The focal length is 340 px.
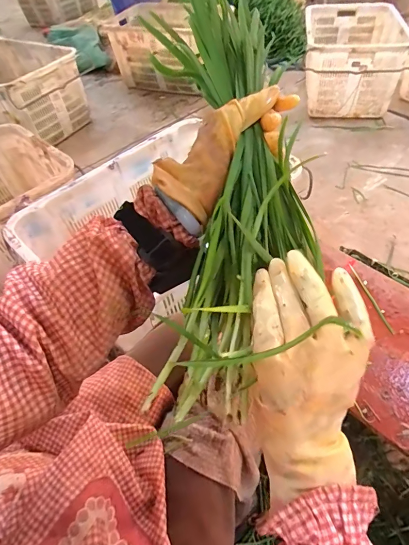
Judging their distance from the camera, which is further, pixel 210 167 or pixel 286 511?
pixel 210 167

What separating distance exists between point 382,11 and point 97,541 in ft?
8.465

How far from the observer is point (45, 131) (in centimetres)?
182.7

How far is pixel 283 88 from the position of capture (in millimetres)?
2055

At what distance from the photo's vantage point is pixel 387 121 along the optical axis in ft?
5.587

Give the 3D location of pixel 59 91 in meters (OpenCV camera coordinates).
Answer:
(-0.738, -0.936, 1.764)

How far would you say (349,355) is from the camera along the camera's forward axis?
224 millimetres

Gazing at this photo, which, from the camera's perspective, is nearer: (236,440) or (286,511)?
(286,511)

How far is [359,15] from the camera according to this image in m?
1.850

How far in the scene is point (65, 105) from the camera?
6.056 ft

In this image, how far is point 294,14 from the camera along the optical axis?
223.5cm

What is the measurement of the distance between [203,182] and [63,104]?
1892 mm

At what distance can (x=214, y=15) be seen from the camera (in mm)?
308

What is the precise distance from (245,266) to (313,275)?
0.195ft

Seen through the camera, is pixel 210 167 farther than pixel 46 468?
No

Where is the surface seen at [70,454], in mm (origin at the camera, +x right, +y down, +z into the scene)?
(-144, 198, 392)

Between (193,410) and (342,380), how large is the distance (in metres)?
0.294

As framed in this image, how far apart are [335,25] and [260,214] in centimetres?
227.6

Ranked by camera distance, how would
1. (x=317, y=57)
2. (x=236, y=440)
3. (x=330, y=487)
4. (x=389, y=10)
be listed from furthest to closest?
(x=389, y=10) > (x=317, y=57) > (x=236, y=440) > (x=330, y=487)

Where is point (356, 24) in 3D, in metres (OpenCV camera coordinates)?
(0.907, -1.472, 1.885)

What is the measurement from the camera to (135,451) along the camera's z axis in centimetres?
46.2

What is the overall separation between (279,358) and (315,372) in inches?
0.98

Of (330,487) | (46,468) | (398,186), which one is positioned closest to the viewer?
(330,487)
